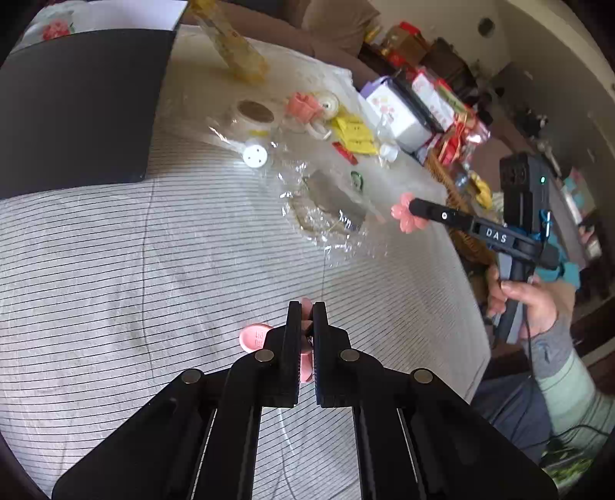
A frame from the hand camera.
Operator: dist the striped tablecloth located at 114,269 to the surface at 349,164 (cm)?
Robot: I'd say 31.8 cm.
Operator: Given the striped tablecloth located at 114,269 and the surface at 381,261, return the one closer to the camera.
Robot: The striped tablecloth located at 114,269, it seems.
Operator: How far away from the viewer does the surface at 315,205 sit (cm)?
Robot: Roughly 20.2 cm from the viewpoint.
